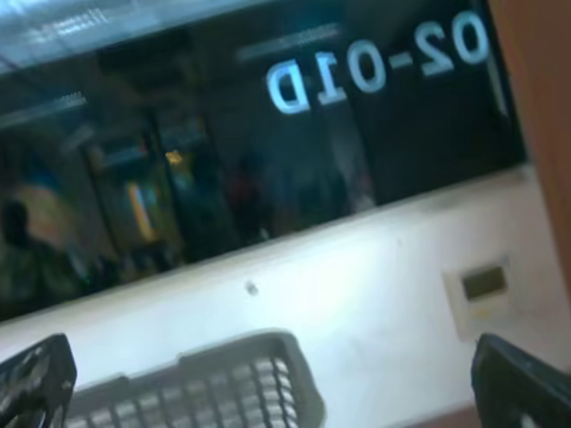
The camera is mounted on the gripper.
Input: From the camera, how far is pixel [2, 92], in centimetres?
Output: 67.8 cm.
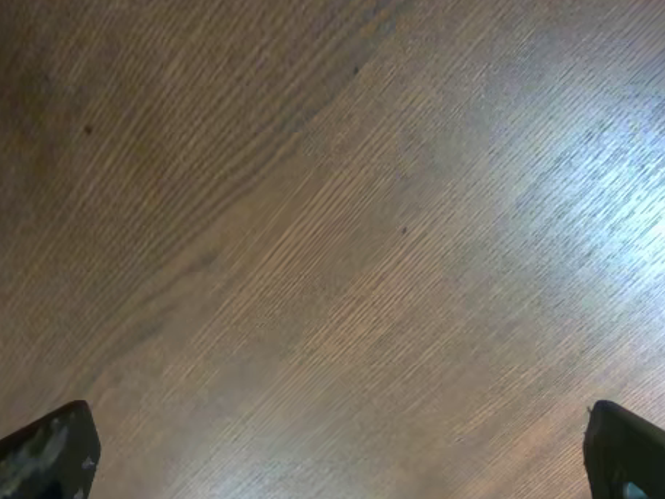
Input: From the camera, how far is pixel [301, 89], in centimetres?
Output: 21.4 cm.
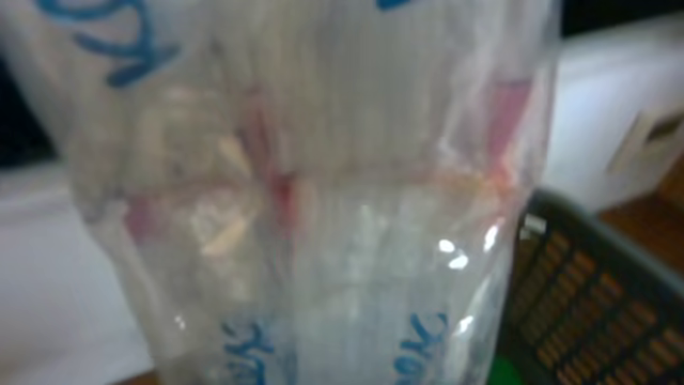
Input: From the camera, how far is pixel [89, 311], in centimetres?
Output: 45.0 cm.
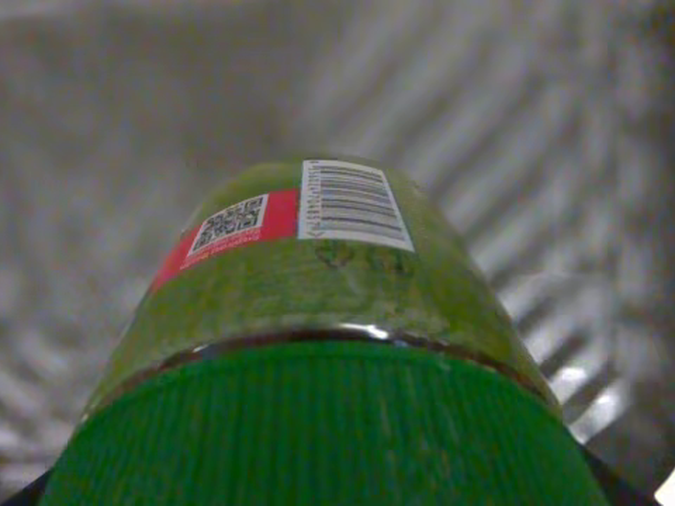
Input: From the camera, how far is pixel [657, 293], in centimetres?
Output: 17.2 cm.
